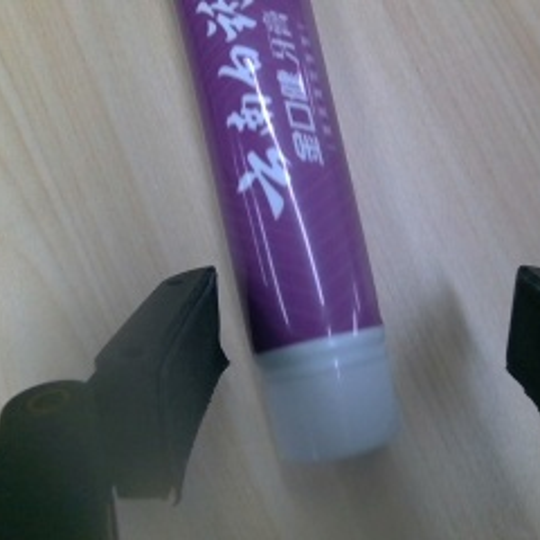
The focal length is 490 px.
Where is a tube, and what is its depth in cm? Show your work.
Pixel: (295, 203)
Edge pixels: (229, 236), (356, 208)
Span in pixels = √((356 - 229)² + (236 - 208)²) = 130 px
True span ≈ 2.7 cm
Distance = focal length × true span / span in pixels = 490 × 2.7 / 130 = 10.2 cm
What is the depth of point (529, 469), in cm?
12.7
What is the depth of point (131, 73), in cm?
13.1
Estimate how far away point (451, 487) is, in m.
0.126
